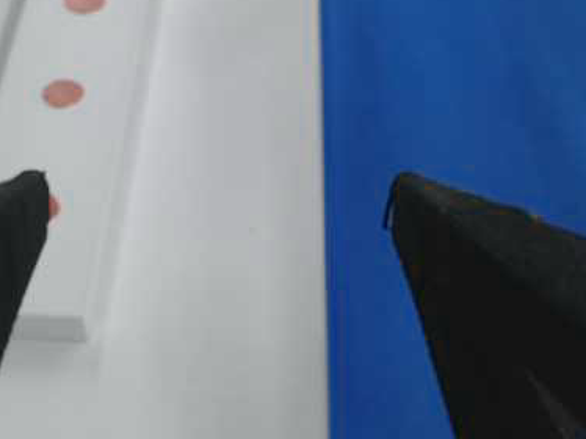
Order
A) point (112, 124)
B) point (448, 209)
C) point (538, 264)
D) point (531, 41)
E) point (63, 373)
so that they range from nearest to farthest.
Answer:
point (538, 264) < point (448, 209) < point (63, 373) < point (112, 124) < point (531, 41)

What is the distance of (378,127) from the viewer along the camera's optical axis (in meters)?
0.432

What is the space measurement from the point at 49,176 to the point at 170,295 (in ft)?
0.218

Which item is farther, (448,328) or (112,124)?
(112,124)

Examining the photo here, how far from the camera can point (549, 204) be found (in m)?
0.409

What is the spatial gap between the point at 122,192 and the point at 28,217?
0.239 m

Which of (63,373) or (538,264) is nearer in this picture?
(538,264)

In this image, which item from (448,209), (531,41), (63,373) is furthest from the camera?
(531,41)

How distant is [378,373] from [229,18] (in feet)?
0.637

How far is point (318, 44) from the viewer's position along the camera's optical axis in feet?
1.502

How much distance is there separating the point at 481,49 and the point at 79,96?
188mm

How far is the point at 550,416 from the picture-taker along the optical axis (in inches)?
5.22

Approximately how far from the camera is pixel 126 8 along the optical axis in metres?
0.440

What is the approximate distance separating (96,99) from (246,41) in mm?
86

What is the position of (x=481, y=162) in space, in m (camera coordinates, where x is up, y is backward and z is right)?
(0.024, -0.422, 0.078)

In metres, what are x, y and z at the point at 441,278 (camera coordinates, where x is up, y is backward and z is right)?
(-0.008, -0.142, 0.020)

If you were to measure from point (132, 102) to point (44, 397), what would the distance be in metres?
0.131

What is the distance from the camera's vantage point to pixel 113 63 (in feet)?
1.373

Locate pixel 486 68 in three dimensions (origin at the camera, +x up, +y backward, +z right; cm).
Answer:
(6.9, -45.9, 8.8)

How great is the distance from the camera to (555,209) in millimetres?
408

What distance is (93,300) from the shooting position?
1.147 feet

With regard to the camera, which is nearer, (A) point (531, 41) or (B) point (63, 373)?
(B) point (63, 373)

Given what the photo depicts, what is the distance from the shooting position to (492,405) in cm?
13.4
